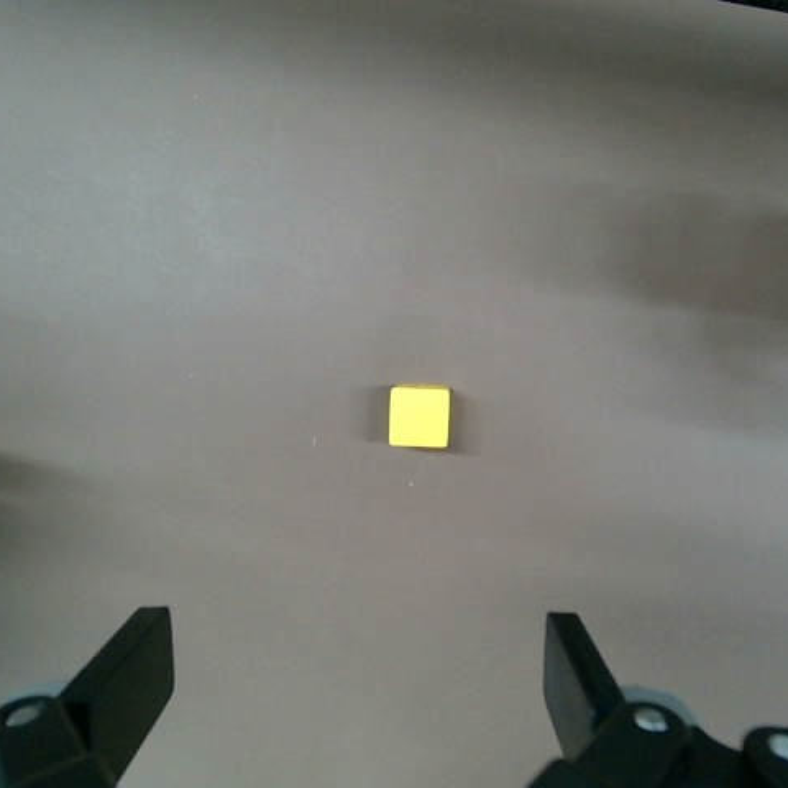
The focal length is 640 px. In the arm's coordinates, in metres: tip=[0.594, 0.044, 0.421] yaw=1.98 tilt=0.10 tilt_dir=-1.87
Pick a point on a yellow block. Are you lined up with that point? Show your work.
Yellow block: at (419, 414)
Spot straight below the gripper: (422, 444)
Offset right in the image ≈ -0.003 m
Offset up in the image ≈ 0.026 m
Image right, in the arm's axes = (cos(yaw), sin(yaw)) = (cos(1.98), sin(1.98)) = (-0.398, 0.917)
Image up, in the arm's axes = (-sin(yaw), cos(yaw)) = (-0.917, -0.398)
Move = offset right × image right + offset up × image up = -0.003 × (-0.398, 0.917) + 0.026 × (-0.917, -0.398) = (-0.023, -0.013) m
New position = tip + move = (0.594, 0.044) + (-0.023, -0.013) = (0.571, 0.031) m
Length of the move = √((-0.023)² + (-0.013)²) = 0.026 m
Lined up (within 0.02 m)? 0.026 ≥ 0.02, so no
